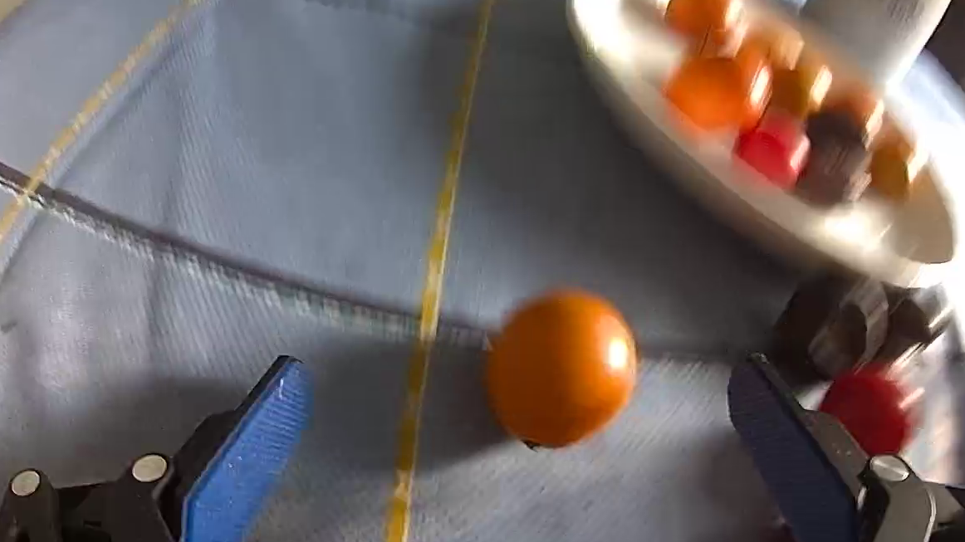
1. In a right-to-left scan of the image, is the red fruit at pixel [865, 397] met before or after the midpoint?
Options: before | after
before
2. Which way should the white plate at pixel [902, 244] be pushed to move it toward the middle of the photo, right or left?
Options: left | right
left
3. Suppose a light puff of air blows the red fruit at pixel [865, 397] slightly toward the camera's right. Do the red fruit at pixel [865, 397] and the orange fruit at pixel [560, 371] end up further apart or closer together?
Options: closer together | further apart
further apart
